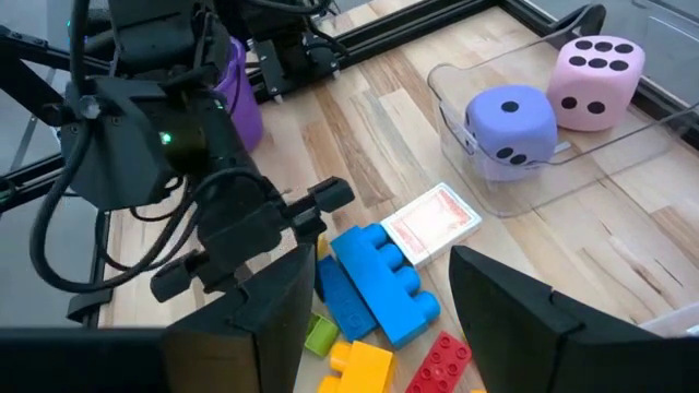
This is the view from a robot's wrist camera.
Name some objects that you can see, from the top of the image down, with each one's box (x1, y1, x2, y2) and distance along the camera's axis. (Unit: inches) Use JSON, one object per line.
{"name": "clear plastic container", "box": [428, 12, 699, 217], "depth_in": 16.2}
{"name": "pink dice", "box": [547, 36, 645, 131], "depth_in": 14.8}
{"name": "purple dice", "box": [465, 85, 557, 181], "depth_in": 14.0}
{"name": "deck of cards", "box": [381, 183, 482, 269], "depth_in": 15.3}
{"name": "blue toy block", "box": [331, 224, 440, 348], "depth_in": 14.4}
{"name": "green toy block", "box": [305, 312, 339, 357], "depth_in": 13.8}
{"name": "red toy block", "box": [406, 332, 472, 393], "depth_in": 12.2}
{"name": "yellow toy block", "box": [318, 341, 395, 393], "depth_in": 12.3}

